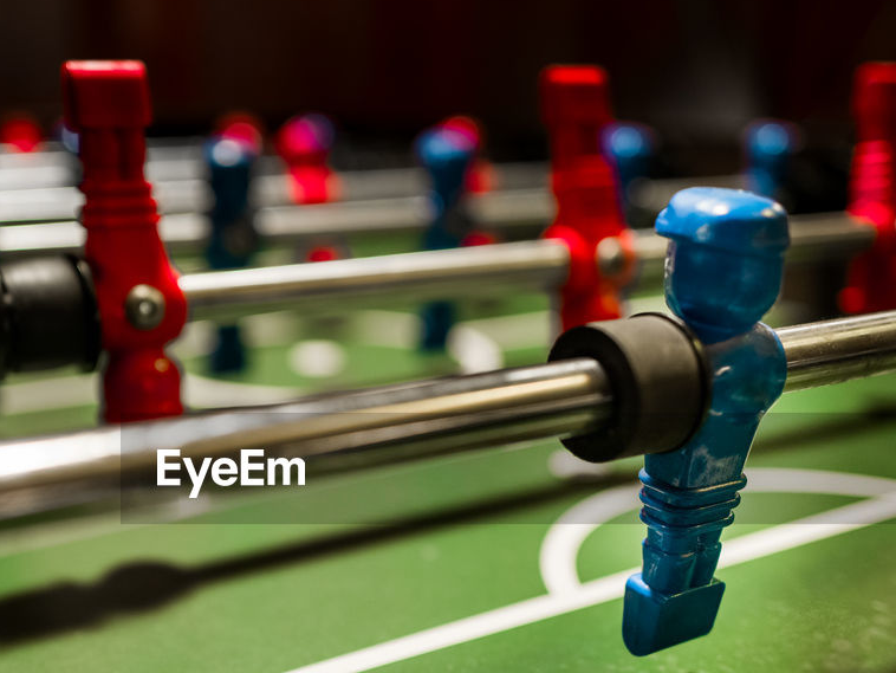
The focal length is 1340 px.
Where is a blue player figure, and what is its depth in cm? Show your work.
Position in the image: (740, 396)
Endpoints: (662, 647), (745, 193)
Apparent size = √((745 − 662)² + (647 − 193)²) = 462 px
Real size ≈ 10.0 cm
Depth = focal length × real size ÷ apparent size = 1340 × 10.0 ÷ 462 = 29.0 cm
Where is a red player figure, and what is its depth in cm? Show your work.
Position in the image: (124, 241)
Endpoints: (99, 62), (148, 416)
Apparent size = √((148 − 99)² + (416 − 62)²) = 357 px
Real size ≈ 10.3 cm
Depth = focal length × real size ÷ apparent size = 1340 × 10.3 ÷ 357 = 38.7 cm
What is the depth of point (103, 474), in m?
0.242
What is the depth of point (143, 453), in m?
0.247
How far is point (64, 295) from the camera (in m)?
0.371
